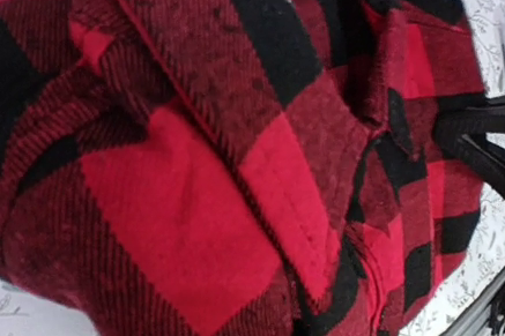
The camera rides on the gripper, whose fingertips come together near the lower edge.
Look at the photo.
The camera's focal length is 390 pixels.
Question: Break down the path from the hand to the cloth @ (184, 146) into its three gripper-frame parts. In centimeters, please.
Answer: left 1.2 centimeters, up 5.4 centimeters, forward 0.2 centimeters

